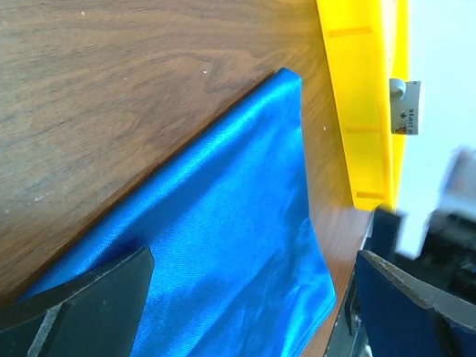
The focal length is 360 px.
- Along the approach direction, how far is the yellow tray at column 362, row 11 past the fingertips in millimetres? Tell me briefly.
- Approximately 255 mm.
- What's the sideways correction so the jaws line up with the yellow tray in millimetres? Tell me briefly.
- 93 mm to the right, more or less.
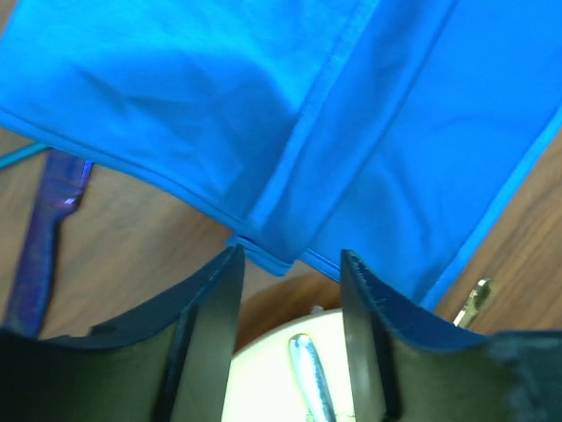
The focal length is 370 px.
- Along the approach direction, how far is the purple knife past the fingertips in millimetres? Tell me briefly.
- Approximately 49 mm.
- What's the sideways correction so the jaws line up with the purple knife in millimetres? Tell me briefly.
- 111 mm to the left, more or less.
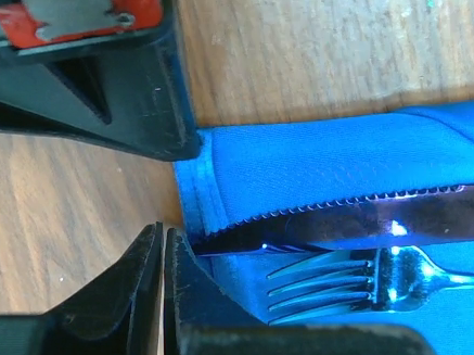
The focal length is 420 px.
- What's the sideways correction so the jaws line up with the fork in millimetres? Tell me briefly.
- 77 mm to the right, more or less.
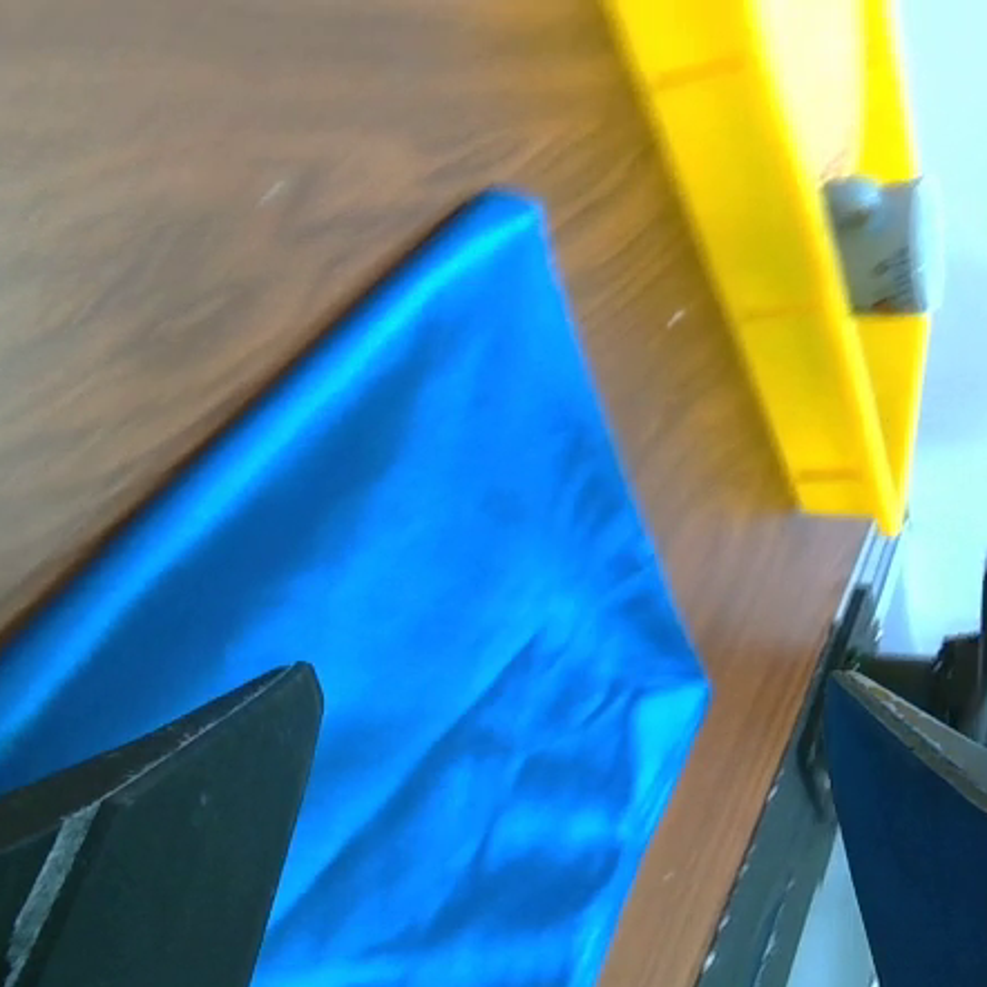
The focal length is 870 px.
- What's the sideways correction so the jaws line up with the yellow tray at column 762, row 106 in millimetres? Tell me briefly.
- 68 mm to the right, more or less.
